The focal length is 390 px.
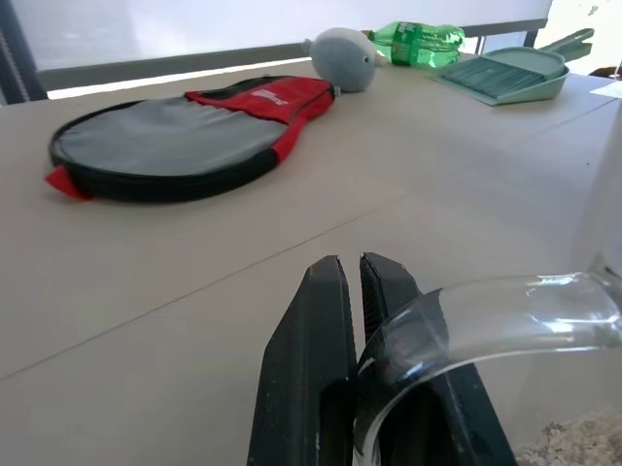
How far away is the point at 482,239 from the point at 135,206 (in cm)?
21.9

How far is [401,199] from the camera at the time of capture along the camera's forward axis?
0.870 ft

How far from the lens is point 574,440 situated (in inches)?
4.93

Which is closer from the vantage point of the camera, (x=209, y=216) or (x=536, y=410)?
(x=536, y=410)

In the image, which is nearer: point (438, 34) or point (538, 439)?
point (538, 439)

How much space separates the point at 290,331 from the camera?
0.068 meters

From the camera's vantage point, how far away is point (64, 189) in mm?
245

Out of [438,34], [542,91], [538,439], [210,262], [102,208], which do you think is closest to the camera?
[538,439]

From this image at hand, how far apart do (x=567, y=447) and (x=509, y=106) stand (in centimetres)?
43.1

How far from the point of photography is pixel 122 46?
606 mm

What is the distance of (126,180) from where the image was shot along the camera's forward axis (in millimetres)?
240

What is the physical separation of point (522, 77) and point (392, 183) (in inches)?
12.79

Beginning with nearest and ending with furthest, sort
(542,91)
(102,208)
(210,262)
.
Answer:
(210,262) → (102,208) → (542,91)

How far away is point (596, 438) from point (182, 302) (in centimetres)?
16.9

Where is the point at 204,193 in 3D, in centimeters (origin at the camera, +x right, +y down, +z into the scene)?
(-7.2, -2.8, 25.6)

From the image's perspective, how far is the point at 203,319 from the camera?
17.2 cm

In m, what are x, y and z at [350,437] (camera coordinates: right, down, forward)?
(0.006, 0.033, 0.062)

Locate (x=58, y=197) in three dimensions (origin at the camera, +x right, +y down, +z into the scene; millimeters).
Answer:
(-171, -26, 256)

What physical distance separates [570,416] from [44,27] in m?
0.725

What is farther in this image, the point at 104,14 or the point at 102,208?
the point at 104,14

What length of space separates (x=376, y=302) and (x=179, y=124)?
0.300 m

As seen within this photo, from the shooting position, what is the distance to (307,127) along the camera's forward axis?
0.373 metres

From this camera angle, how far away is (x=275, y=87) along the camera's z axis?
396 mm
